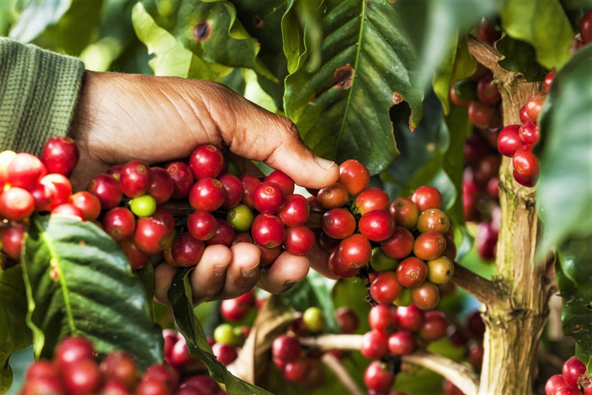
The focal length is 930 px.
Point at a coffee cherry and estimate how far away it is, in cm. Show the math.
Pixel: (151, 235)
Opposite edges: (142, 218), (159, 251)
Span in pixels = √((159 − 142)² + (251 − 218)²) = 37 px
Real span ≈ 1.7 cm
Depth = focal length × real span / span in pixels = 930 × 1.7 / 37 = 42.7 cm
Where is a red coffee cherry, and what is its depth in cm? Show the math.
Pixel: (60, 155)
Opposite edges: (58, 136), (62, 174)
Span in pixels = √((62 − 58)² + (174 − 136)²) = 38 px
Real span ≈ 1.7 cm
Depth = focal length × real span / span in pixels = 930 × 1.7 / 38 = 41.6 cm
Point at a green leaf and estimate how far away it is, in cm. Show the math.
Pixel: (85, 291)
Opposite edges: (29, 224), (151, 363)
Span in pixels = √((151 − 29)² + (363 − 224)²) = 185 px
Real span ≈ 7.7 cm
Depth = focal length × real span / span in pixels = 930 × 7.7 / 185 = 38.7 cm
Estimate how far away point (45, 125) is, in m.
0.448
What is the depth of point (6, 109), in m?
0.440
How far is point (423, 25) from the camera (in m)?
0.323
